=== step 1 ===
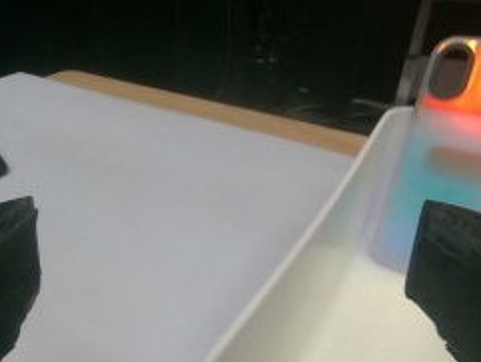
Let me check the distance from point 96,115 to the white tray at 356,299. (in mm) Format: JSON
{"answer_mm": 368}
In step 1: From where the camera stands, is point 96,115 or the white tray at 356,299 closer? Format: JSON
{"answer": "white tray at 356,299"}
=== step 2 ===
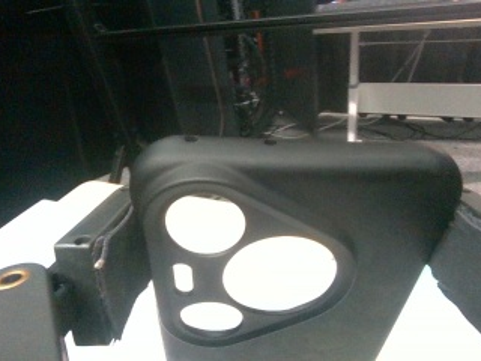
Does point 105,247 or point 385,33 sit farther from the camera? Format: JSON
{"answer": "point 385,33"}
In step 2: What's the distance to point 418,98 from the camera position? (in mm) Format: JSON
{"answer_mm": 1487}
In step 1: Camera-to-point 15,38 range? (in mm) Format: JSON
{"answer_mm": 1279}
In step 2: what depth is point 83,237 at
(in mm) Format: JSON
{"answer_mm": 70}
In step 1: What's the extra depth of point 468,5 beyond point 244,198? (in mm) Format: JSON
{"answer_mm": 1235}
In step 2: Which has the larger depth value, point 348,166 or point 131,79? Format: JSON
{"answer": "point 131,79"}
